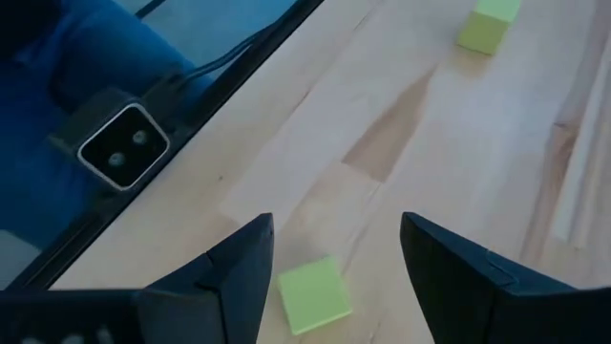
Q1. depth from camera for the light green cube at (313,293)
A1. 16.3 cm.

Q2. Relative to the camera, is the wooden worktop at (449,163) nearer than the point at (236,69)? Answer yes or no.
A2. Yes.

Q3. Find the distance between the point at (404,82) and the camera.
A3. 23.4 cm.

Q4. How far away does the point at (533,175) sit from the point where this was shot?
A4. 19.2 cm.

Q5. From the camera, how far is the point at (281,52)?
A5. 25.8 cm.

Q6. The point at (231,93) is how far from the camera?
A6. 23.8 cm.

